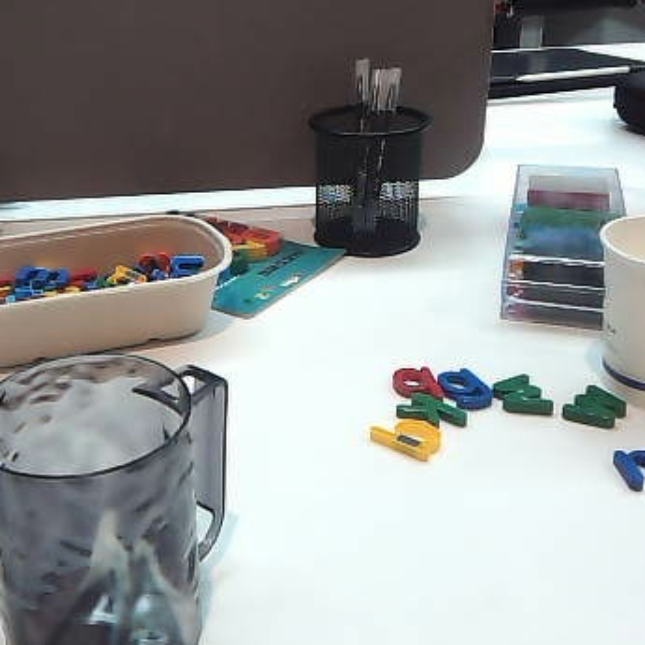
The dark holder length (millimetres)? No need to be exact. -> I'd put the dark holder at 113 millimeters.
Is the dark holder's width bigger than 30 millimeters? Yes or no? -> yes
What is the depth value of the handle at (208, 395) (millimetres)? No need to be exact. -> 327 millimeters from the camera.
